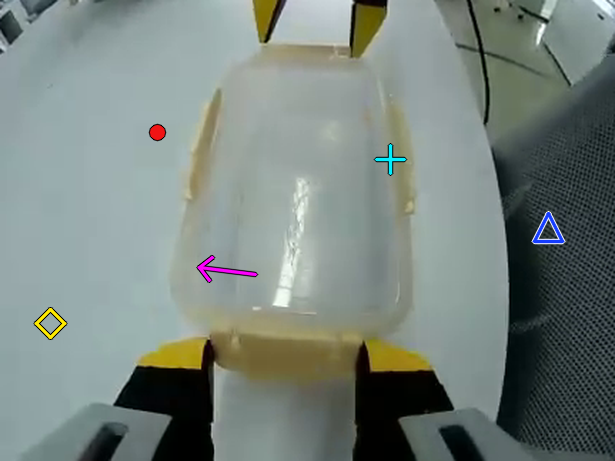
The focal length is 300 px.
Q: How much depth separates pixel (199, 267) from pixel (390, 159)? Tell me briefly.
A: Along the optical axis, pixel (390, 159) is offset behind pixel (199, 267) by 4.3 centimeters.
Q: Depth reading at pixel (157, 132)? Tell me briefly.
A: Measured from the camera, pixel (157, 132) is 26.5 centimeters away.
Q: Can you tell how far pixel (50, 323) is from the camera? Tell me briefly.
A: From where the picture was taken, pixel (50, 323) is about 18.8 centimeters away.
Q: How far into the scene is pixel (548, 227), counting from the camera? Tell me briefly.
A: Pixel (548, 227) has a depth from the camera of 20.6 centimeters.
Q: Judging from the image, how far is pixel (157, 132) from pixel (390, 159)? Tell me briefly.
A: distance from pixel (157, 132) to pixel (390, 159) is roughly 22.3 centimeters
